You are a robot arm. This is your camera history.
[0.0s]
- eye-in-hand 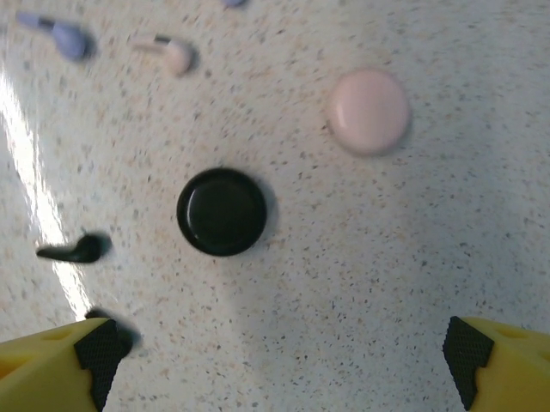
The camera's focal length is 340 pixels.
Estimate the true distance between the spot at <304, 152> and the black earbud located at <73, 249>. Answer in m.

0.139 metres

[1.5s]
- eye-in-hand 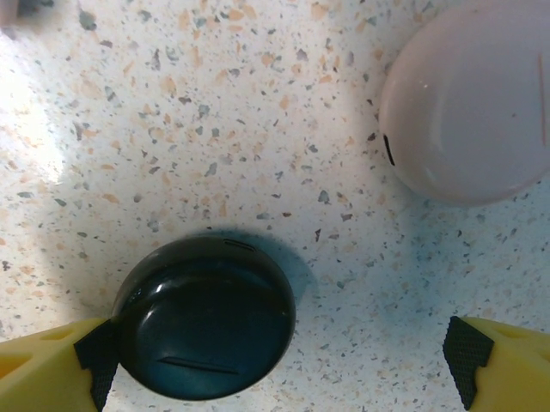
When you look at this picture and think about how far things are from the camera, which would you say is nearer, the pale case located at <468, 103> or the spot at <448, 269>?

the pale case located at <468, 103>

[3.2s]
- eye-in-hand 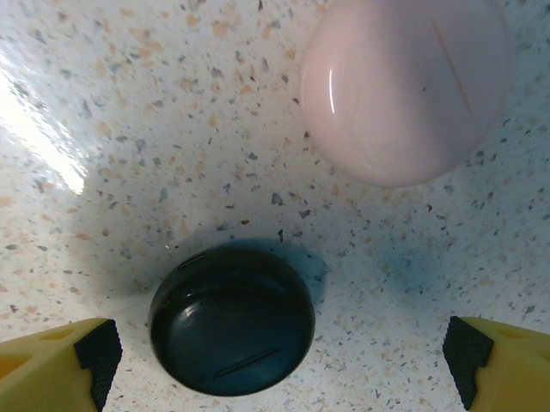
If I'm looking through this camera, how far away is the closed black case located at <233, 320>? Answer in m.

0.093 metres

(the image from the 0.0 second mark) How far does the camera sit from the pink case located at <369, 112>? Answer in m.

0.188 metres

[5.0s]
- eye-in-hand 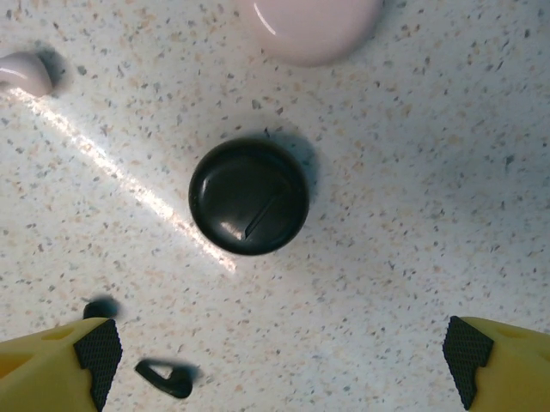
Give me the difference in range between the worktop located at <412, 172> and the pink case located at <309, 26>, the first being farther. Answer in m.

0.035 metres

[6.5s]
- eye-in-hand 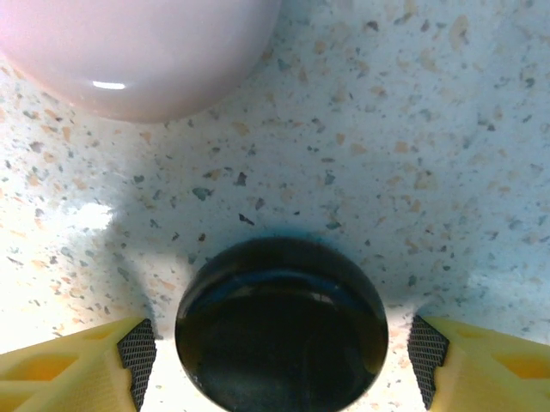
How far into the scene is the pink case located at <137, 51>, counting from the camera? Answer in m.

0.050 metres

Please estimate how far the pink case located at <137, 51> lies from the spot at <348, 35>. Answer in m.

0.038 metres

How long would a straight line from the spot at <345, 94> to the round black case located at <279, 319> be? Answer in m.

0.048 metres

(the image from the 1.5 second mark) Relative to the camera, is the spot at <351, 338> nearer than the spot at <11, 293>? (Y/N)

N

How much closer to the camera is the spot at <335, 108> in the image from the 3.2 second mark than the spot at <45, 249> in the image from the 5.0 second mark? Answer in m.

0.085 metres

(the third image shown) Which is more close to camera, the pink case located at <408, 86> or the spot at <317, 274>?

the pink case located at <408, 86>

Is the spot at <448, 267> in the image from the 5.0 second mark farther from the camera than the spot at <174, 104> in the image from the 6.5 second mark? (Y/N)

Y

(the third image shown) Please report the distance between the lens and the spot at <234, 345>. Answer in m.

0.095 metres

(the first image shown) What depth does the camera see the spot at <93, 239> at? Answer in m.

0.183 metres

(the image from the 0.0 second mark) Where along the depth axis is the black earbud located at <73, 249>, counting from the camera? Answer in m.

0.178 metres

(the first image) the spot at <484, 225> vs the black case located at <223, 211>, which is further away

the spot at <484, 225>

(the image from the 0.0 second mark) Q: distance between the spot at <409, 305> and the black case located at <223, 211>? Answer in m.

0.143 metres

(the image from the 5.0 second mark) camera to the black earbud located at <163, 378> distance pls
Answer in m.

0.178 metres

